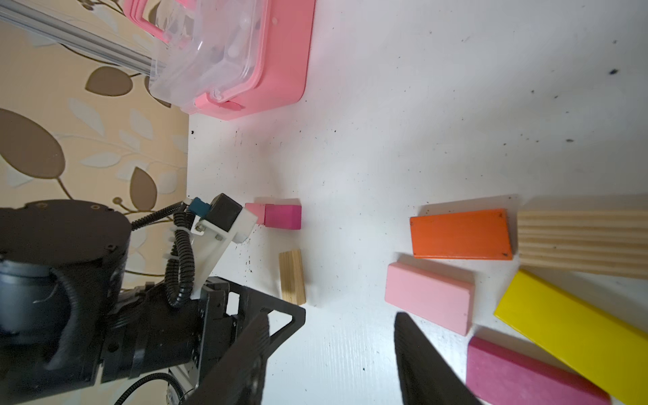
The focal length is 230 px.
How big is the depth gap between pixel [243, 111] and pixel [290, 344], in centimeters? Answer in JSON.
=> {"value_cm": 9.2}
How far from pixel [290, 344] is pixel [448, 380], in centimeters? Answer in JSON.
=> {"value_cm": 25.9}
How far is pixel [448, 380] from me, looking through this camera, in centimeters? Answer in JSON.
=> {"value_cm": 6.5}
